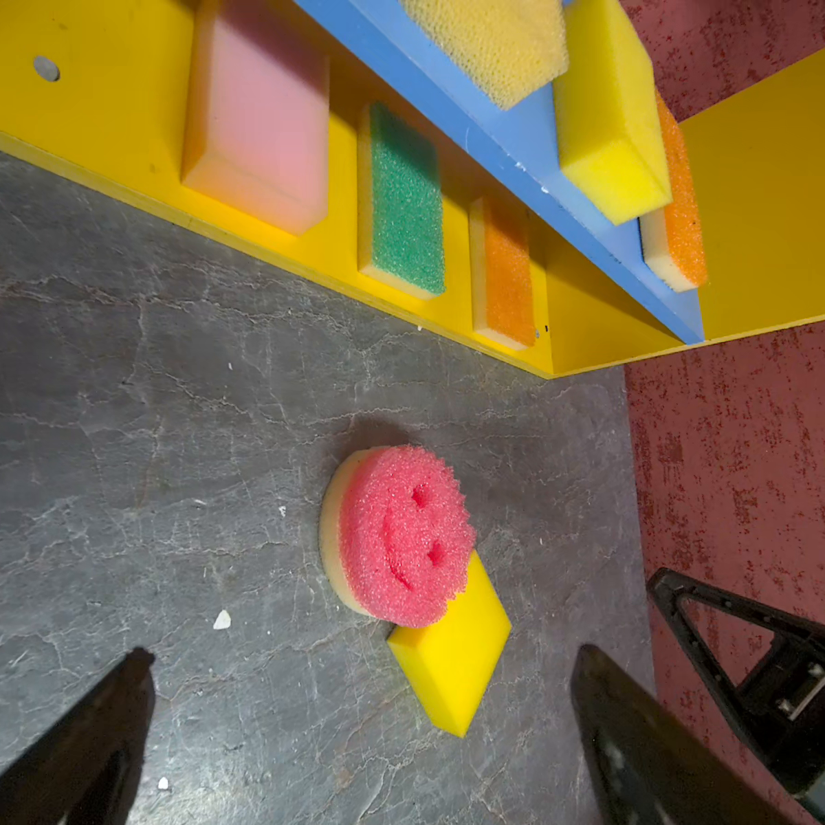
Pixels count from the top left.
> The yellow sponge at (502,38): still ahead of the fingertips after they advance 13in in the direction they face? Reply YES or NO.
NO
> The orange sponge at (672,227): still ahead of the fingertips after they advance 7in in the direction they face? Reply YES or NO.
YES
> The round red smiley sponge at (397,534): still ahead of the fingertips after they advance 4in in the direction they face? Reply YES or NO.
YES
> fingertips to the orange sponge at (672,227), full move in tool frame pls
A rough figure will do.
right by 20cm; up by 5cm; forward by 25cm
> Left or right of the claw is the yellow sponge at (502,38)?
right
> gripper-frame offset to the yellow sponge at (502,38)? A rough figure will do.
right by 5cm; up by 12cm; forward by 14cm
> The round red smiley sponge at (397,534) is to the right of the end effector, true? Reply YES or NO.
YES
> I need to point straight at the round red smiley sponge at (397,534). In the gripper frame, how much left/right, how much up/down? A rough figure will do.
right by 2cm; down by 9cm
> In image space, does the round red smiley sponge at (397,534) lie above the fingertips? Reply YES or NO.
YES
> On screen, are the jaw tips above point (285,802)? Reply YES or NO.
YES
